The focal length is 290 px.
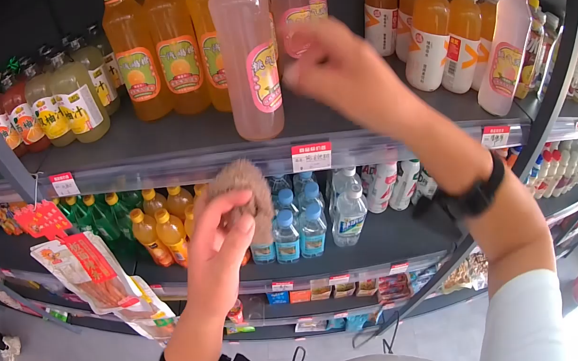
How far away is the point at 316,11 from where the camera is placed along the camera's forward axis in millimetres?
426

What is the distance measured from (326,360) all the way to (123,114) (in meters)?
1.394

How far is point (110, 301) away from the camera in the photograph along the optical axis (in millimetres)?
503

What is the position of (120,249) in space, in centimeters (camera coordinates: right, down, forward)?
(-50.5, 21.7, 75.8)

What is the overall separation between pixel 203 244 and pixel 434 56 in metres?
0.413

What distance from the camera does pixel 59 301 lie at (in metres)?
0.926

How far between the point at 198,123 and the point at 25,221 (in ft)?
1.171

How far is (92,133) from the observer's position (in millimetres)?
394

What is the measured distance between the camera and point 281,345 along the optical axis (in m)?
1.225

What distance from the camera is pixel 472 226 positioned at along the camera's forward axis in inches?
10.66

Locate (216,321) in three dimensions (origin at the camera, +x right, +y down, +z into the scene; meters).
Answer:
(-0.070, 0.148, 0.271)

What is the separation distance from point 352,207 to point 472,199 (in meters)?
0.378

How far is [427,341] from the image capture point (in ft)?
3.960

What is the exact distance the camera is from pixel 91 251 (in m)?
0.440

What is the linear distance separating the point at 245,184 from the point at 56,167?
13.56 inches

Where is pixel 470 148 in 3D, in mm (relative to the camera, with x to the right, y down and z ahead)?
(174, -28, 234)

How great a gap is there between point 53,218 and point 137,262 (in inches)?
14.36

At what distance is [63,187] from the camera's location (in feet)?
1.134
